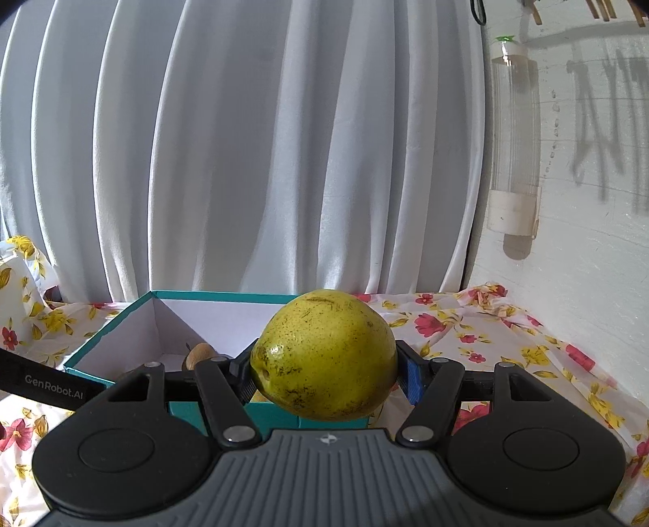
What's the large speckled yellow-green pear's width (cm)? Return JSON.
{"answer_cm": 5.1}
what is distance of the box to the camera
[cm] Return JSON.
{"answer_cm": 39.7}
What's the range from the camera to the large speckled yellow-green pear (cm)? Return JSON.
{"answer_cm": 9.3}
